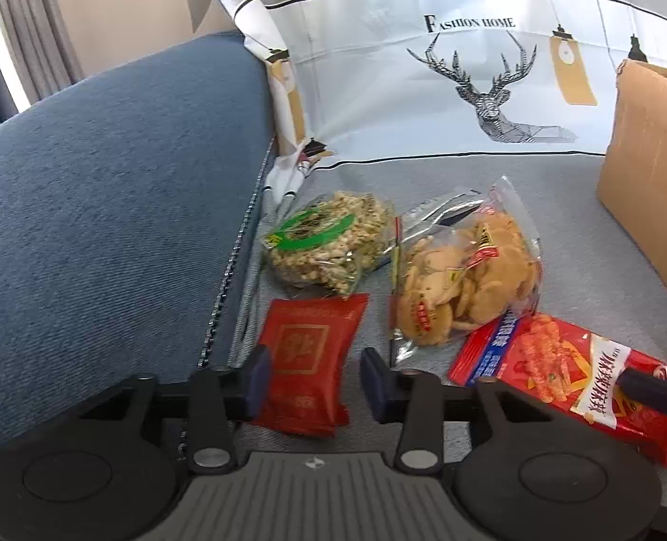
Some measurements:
what is distance of the point at (x=535, y=179) to the camera
(Unit: cm)
roughly 27.9 centimeters
Do you think the point at (x=289, y=184) or the point at (x=222, y=241) is closer to the camera?
the point at (x=222, y=241)
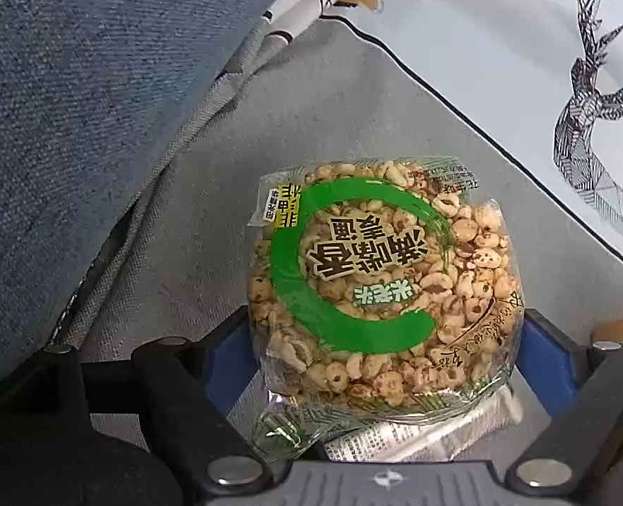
what is distance of the point at (x=470, y=41) to the camera
(Unit: cm)
roughly 37.2 centimeters
Do you think the point at (x=317, y=128) or the point at (x=293, y=283) is closer to the camera?
the point at (x=293, y=283)
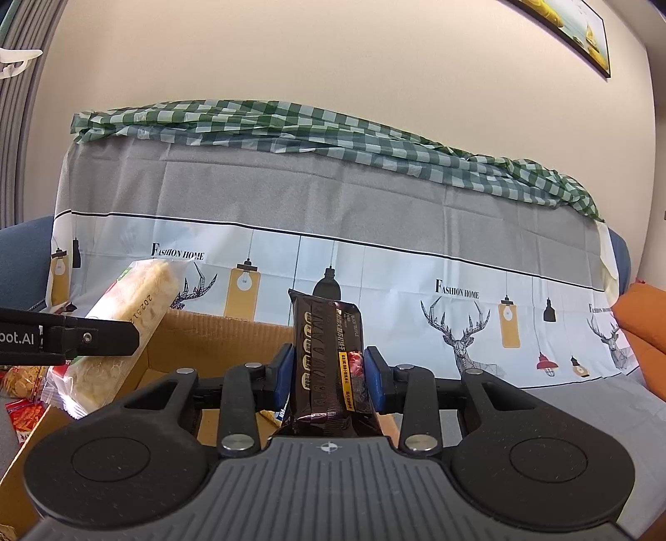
what is distance of the point at (x=458, y=159) to the camera
(Unit: cm)
roughly 68.7 centimeters
Do you think the point at (x=451, y=471) or the point at (x=154, y=68) is closer to the camera?
the point at (x=451, y=471)
